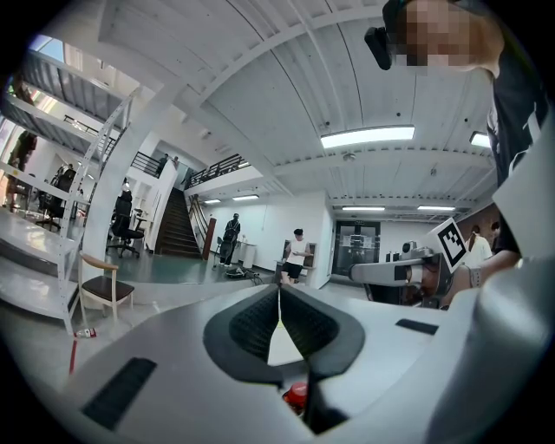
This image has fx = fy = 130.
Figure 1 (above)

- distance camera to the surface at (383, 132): 3.6 feet
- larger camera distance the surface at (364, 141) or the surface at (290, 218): the surface at (290, 218)
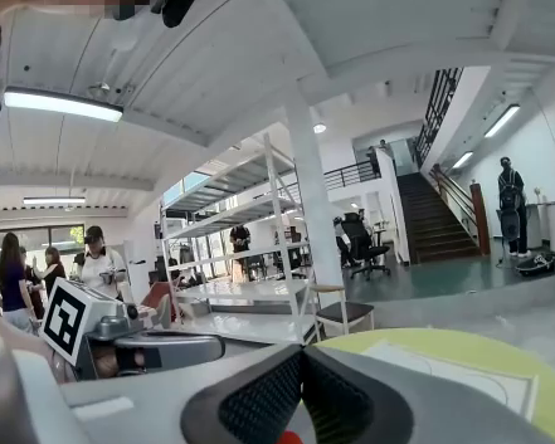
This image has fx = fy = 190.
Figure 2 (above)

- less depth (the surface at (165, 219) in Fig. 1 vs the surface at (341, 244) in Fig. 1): the surface at (165, 219) in Fig. 1
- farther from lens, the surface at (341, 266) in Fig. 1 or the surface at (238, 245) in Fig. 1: the surface at (341, 266) in Fig. 1
